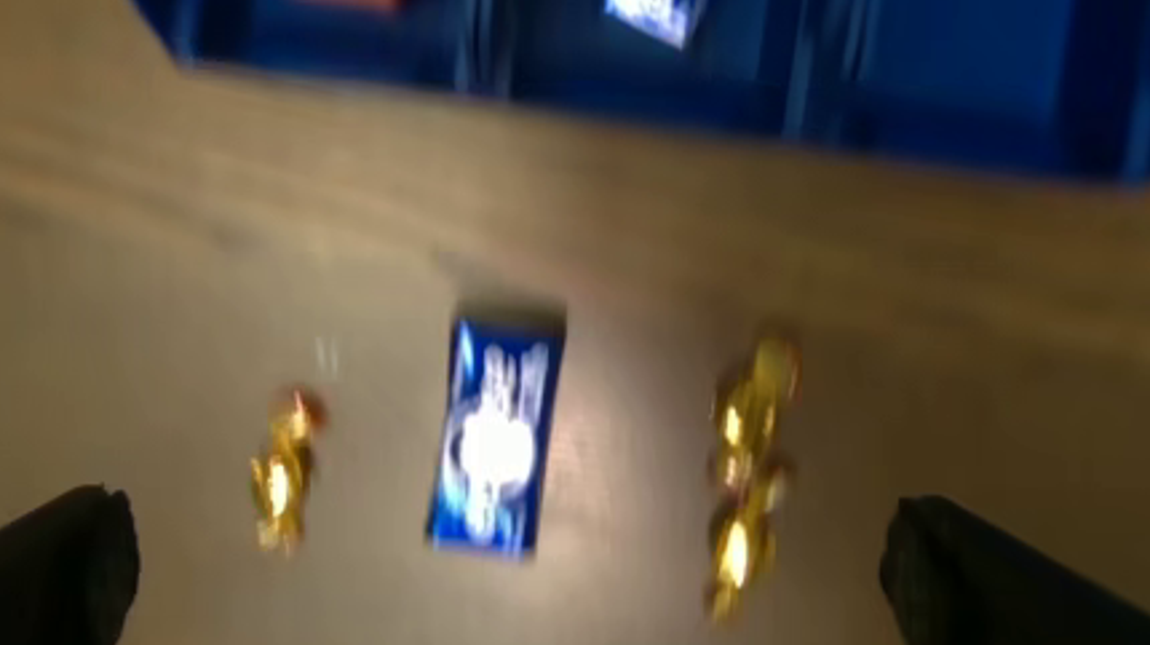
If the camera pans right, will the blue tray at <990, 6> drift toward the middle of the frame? yes
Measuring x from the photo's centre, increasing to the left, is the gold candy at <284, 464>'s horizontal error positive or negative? positive
